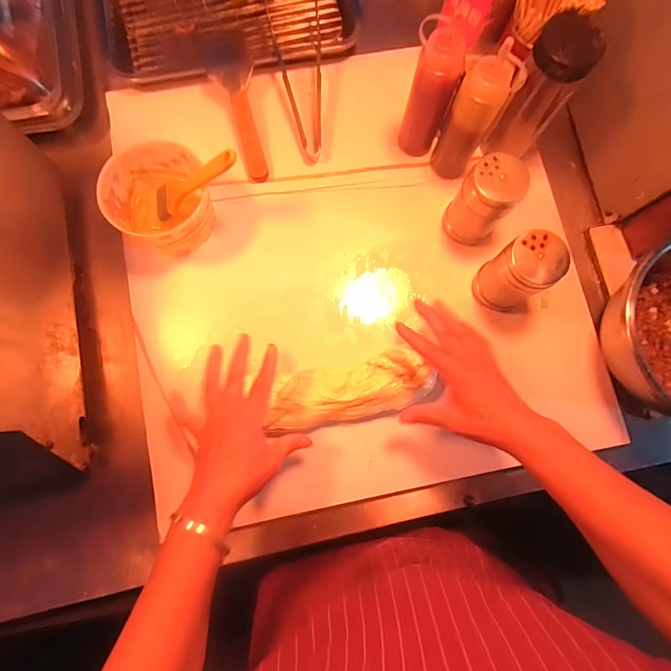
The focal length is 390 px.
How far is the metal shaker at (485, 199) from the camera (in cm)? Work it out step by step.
Edges: (520, 159), (448, 236)
True size ≈ 12.5 cm
Size in pixels = √((520 − 448)² + (236 − 159)²) = 105 px
Depth = focal length × true size ÷ size in pixels = 390 × 12.5 ÷ 105 = 46.4 cm
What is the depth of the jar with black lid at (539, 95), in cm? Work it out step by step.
Edges: (588, 16), (498, 152)
True size ≈ 18.4 cm
Size in pixels = √((588 − 498)² + (152 − 16)²) = 163 px
Depth = focal length × true size ÷ size in pixels = 390 × 18.4 ÷ 163 = 44.0 cm
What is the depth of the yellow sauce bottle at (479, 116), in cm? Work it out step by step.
Edges: (512, 43), (430, 166)
True size ≈ 17.0 cm
Size in pixels = √((512 − 430)² + (166 − 43)²) = 148 px
Depth = focal length × true size ÷ size in pixels = 390 × 17.0 ÷ 148 = 44.8 cm
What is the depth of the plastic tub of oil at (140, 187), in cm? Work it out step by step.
Edges: (96, 201), (212, 201)
True size ≈ 13.9 cm
Size in pixels = 212 − 96 = 116 px
Depth = focal length × true size ÷ size in pixels = 390 × 13.9 ÷ 116 = 46.7 cm
